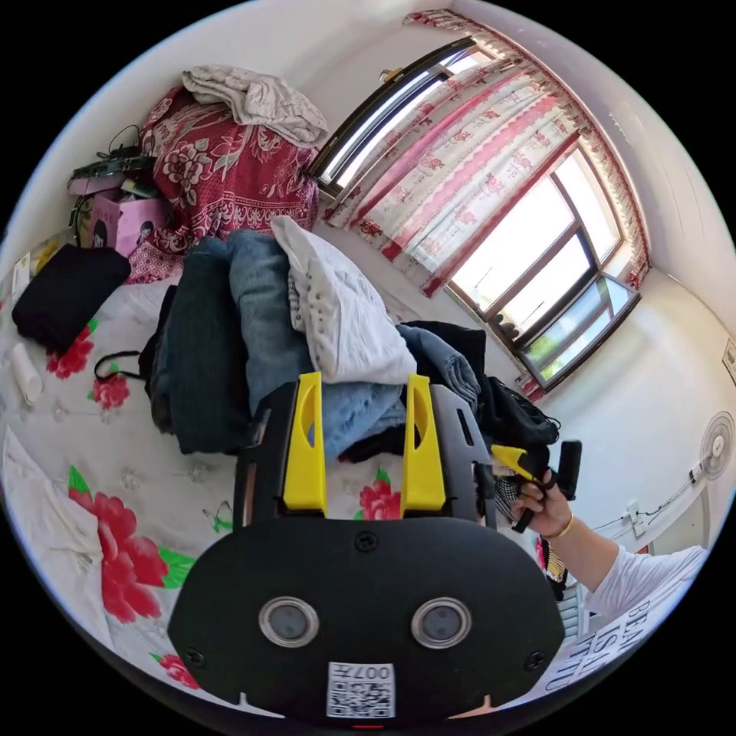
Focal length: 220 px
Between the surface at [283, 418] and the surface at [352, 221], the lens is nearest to the surface at [283, 418].
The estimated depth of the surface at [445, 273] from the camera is 122.3 cm.
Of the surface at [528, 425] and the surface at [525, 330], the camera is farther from the surface at [525, 330].
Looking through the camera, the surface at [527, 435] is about 48.9 cm away.
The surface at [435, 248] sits 117.3 cm from the camera.
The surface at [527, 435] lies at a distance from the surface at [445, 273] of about 108.7 cm.
